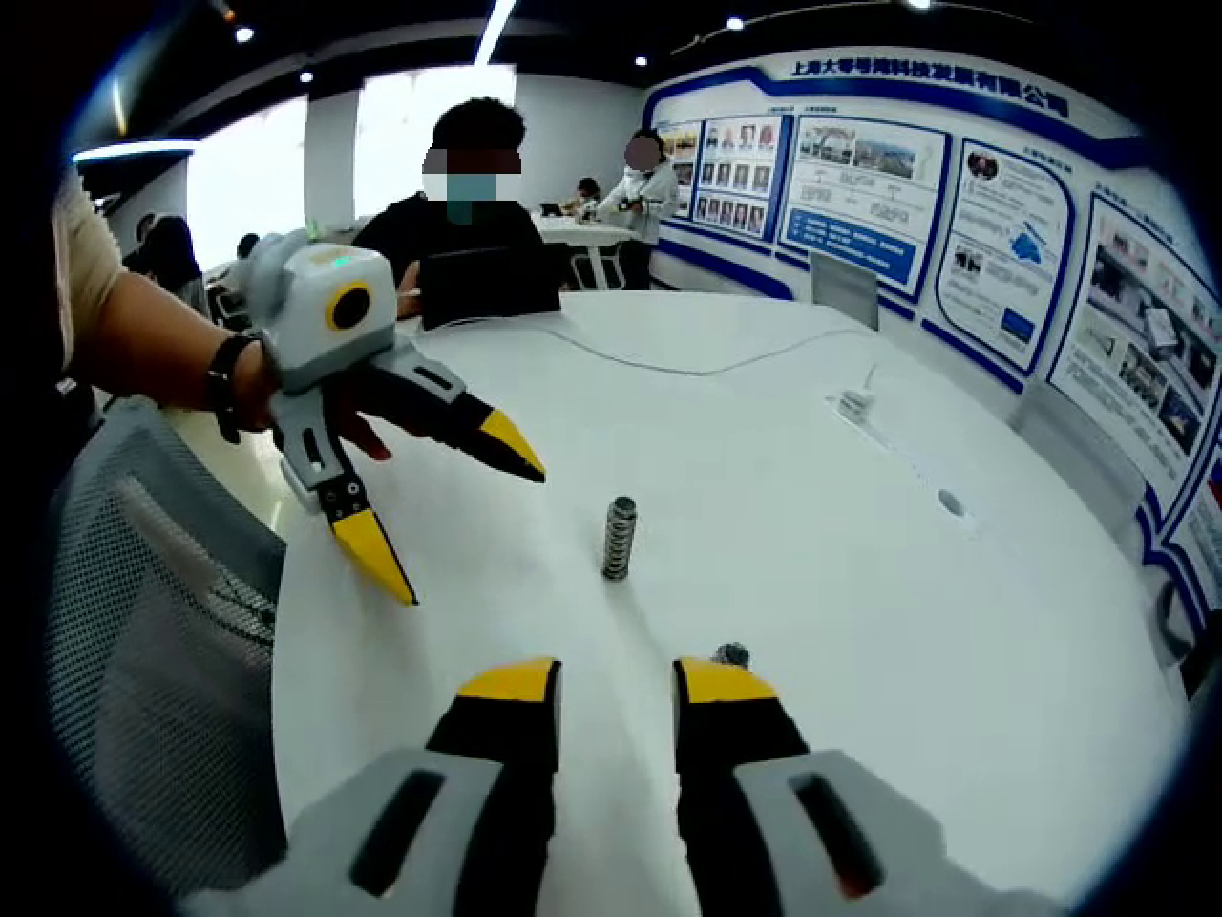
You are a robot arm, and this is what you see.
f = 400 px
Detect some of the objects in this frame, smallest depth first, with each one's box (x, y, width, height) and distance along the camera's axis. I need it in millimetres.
- metal spring: [712, 642, 38, 27]; 142 mm
- metal spring: [601, 497, 37, 84]; 202 mm
- black laptop: [418, 243, 153, 86]; 543 mm
- gray mesh chair: [810, 252, 68, 79]; 1278 mm
- gray mesh chair: [571, 245, 55, 45]; 2081 mm
- wall poster board: [693, 115, 94, 124]; 2524 mm
- wall poster board: [659, 120, 44, 98]; 2967 mm

